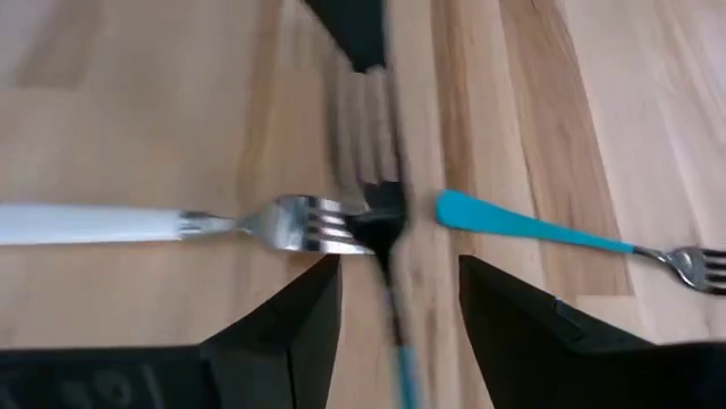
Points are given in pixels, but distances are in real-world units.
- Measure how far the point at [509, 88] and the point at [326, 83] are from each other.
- 0.103 m.
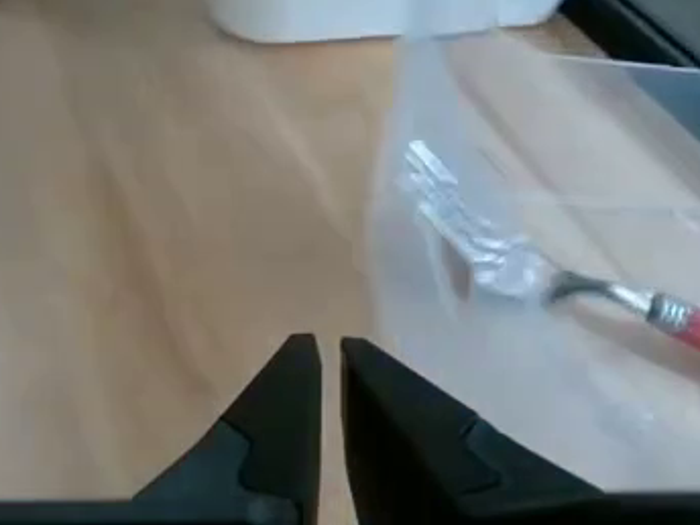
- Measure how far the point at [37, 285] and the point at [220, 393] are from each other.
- 0.061 m.
